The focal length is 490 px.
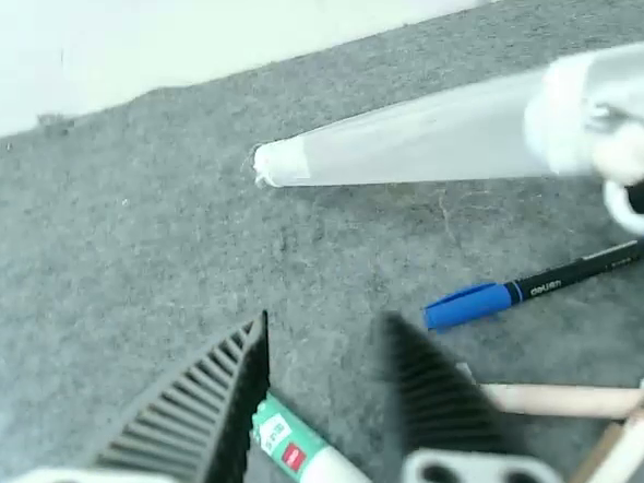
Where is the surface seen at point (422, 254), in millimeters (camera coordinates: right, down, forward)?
(49, 6, 240)

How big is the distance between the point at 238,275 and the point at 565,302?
15.4 cm

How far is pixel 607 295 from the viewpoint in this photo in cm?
21.2

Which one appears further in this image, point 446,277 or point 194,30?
point 194,30

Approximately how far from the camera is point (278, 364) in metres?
0.224

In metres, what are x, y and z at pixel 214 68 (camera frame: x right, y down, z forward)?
(-0.092, -0.147, 0.420)

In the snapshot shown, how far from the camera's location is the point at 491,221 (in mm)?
242

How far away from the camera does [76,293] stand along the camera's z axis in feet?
0.892

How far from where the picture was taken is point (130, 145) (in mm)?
341

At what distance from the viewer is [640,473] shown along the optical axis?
174 millimetres

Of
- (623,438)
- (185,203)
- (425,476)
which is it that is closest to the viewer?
(425,476)

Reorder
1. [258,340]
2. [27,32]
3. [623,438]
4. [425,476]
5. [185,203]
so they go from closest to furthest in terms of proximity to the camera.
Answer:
[425,476], [258,340], [623,438], [185,203], [27,32]

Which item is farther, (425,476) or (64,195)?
(64,195)

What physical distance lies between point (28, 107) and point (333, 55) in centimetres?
27.3

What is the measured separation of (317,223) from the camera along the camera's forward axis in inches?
10.44

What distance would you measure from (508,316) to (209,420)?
0.162m

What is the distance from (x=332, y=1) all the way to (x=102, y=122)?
7.86 inches

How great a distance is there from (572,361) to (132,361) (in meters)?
0.197

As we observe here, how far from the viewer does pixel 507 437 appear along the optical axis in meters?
0.088

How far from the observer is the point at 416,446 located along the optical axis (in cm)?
8.6

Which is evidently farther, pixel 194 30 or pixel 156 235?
pixel 194 30

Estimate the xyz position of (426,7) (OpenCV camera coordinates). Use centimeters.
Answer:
(7.9, -17.8, 37.8)

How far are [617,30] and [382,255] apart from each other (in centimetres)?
21.4
